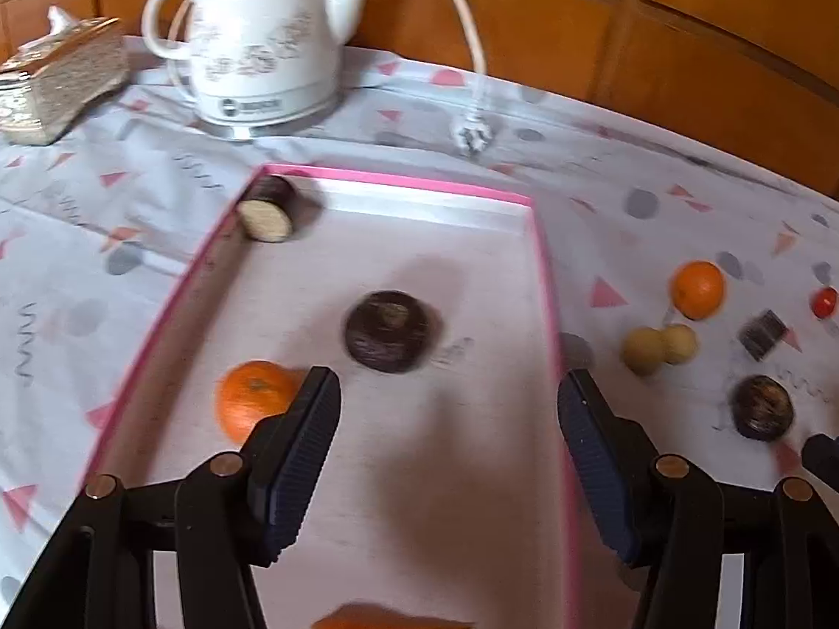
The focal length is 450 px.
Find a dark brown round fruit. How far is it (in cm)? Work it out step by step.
Pixel: (387, 328)
Opposite edges: (350, 312), (423, 348)
Apparent size = √((423 - 350)² + (348 - 312)²) = 81 px
Physical size ≈ 3.9 cm
Depth = focal length × physical size / apparent size = 450 × 3.9 / 81 = 21.7 cm
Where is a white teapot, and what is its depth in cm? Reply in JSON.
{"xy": [268, 29], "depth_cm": 32.2}
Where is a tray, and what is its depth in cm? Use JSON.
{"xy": [441, 508], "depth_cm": 17.0}
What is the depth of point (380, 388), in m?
0.211
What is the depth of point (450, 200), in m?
0.303
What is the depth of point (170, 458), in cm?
16.2
